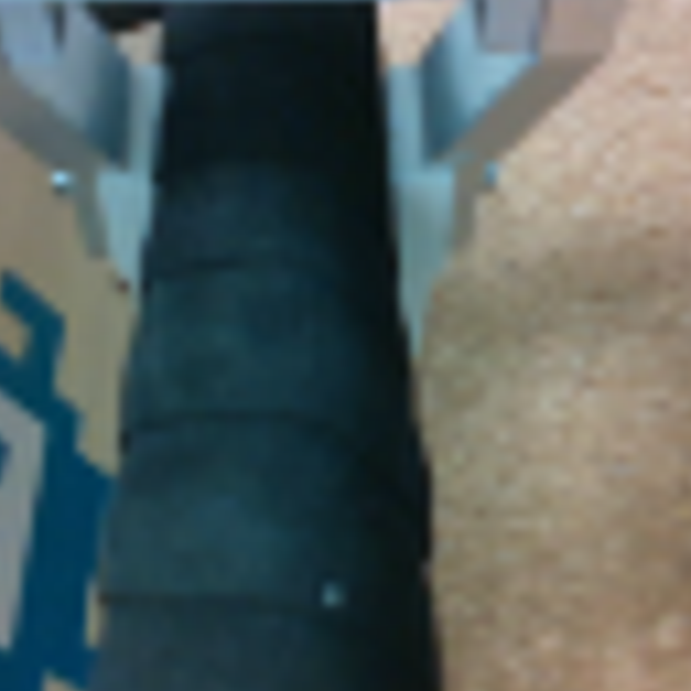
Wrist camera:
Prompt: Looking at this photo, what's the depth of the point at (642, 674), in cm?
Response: 22.8 cm, roughly.

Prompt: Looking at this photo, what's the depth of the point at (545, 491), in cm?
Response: 25.9 cm, roughly.

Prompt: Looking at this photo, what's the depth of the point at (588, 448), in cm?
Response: 26.0 cm, roughly.

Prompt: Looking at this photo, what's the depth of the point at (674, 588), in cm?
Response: 23.4 cm, roughly.

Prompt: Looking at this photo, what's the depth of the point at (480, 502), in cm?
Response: 26.5 cm, roughly.

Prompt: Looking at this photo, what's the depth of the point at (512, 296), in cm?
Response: 29.3 cm, roughly.

